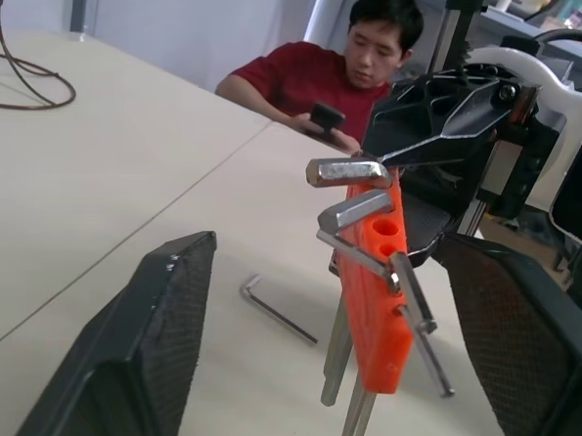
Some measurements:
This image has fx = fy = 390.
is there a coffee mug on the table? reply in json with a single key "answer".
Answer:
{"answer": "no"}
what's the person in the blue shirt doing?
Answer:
the shirt is actually red, and they're looking down toward a dark object in their hands.
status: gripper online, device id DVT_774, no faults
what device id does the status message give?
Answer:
DVT_774
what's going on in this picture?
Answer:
a gripper's black fingers are around an orange holder full of hex keys above a pale table, with a person in the background looking down at something dark in their hands.
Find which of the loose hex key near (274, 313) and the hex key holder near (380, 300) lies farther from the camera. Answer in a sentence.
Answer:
Of the two, the loose hex key near (274, 313) and the hex key holder near (380, 300), the farther is the loose hex key.
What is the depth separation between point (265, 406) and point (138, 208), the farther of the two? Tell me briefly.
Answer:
The range offset of point (138, 208) beyond point (265, 406) is 10.8 centimeters.
